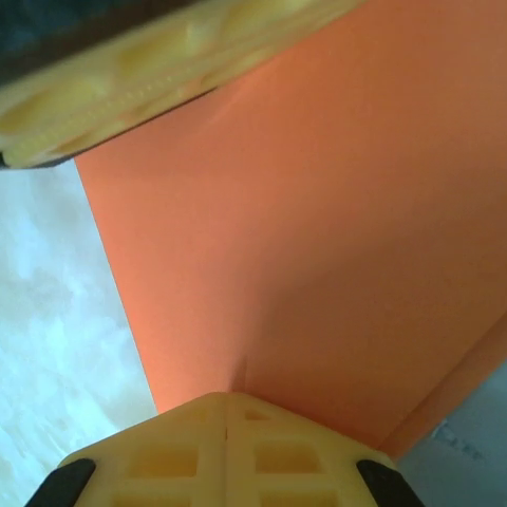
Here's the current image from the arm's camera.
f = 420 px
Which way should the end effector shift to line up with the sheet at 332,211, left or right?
right
